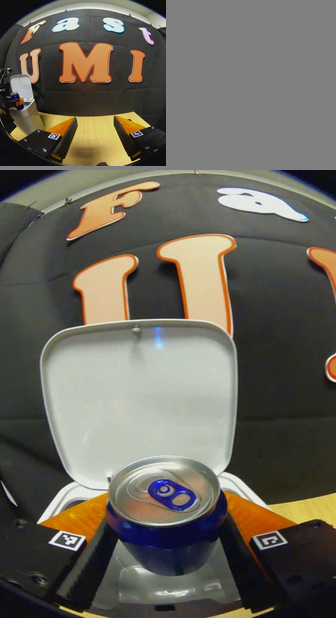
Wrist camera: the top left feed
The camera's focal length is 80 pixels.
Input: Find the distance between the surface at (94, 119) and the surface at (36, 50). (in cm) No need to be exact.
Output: That's roughly 86 cm.
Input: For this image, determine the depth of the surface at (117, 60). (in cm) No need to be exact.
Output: Around 48 cm.
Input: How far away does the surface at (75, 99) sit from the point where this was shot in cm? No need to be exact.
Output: That's 59 cm.
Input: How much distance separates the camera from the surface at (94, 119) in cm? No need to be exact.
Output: Looks like 59 cm.
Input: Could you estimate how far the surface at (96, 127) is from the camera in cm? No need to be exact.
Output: Roughly 49 cm.
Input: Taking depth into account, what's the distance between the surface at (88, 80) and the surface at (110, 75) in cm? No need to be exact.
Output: Around 17 cm, point to point.
